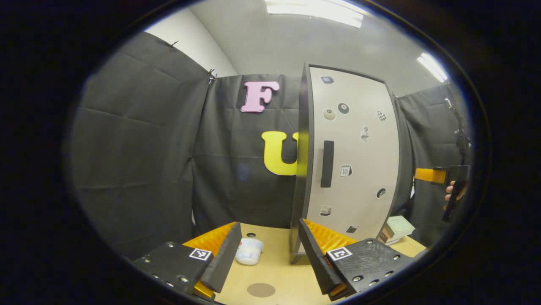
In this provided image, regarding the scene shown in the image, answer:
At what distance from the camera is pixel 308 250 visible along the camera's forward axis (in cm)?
8.8

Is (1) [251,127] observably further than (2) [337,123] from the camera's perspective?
Yes

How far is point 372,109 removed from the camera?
1.282ft

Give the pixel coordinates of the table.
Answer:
[278,262]

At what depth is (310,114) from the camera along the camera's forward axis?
40.9 centimetres

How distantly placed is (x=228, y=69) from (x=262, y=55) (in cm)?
62.2

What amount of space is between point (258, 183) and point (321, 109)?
653mm

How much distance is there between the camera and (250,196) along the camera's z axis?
0.873 metres

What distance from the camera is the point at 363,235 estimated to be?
379mm

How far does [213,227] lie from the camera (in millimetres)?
859

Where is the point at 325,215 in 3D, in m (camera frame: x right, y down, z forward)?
(0.195, 0.242, 0.398)

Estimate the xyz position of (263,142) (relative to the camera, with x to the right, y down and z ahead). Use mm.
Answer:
(-39, -91, 902)

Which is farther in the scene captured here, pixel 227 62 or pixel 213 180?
pixel 227 62

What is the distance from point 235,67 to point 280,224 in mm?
2758

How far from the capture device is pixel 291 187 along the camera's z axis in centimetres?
85.4

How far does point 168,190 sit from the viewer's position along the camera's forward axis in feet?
2.150

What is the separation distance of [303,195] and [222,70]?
2.127 metres

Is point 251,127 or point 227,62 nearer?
point 251,127

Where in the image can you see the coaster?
(260, 289)
